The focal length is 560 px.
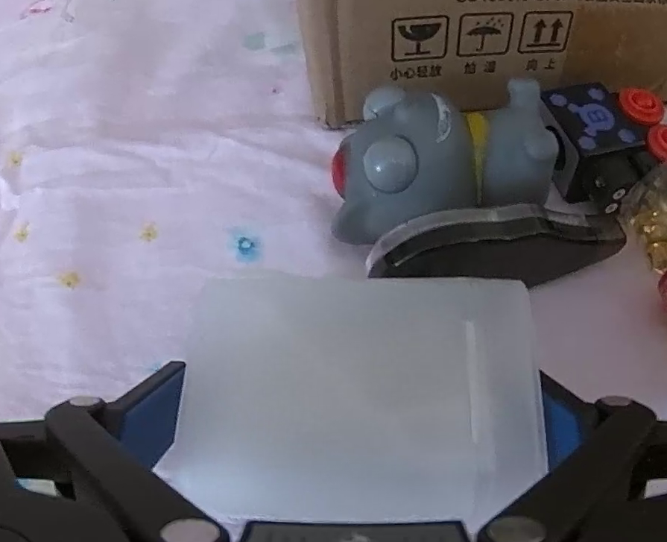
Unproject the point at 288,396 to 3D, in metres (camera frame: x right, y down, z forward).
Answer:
(-0.010, 0.027, 0.116)

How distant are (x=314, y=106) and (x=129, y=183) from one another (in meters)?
0.079

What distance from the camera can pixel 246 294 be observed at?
0.129 metres

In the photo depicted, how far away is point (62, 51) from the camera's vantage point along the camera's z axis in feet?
0.833

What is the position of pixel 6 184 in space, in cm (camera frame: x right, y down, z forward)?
(-14.1, -3.5, 20.7)

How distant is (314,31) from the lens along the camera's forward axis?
0.572ft

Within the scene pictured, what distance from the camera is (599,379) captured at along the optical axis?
157mm

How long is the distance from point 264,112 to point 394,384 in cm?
14.4

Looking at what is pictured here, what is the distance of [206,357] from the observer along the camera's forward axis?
0.122 metres

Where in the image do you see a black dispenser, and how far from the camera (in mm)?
[495, 245], 145 mm

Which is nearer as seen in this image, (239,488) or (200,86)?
(239,488)

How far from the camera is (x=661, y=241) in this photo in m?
0.151

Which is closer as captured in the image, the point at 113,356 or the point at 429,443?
the point at 429,443

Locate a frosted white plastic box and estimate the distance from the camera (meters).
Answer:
(360, 378), 0.117 meters

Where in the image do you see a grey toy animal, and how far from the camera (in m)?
[420, 170], 0.160 m

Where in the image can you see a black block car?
[606, 148]

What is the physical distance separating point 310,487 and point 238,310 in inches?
1.70

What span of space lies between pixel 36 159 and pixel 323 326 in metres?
0.166

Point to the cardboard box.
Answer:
[547, 35]

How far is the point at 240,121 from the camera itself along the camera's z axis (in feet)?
0.718

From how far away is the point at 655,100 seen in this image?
18.0 centimetres
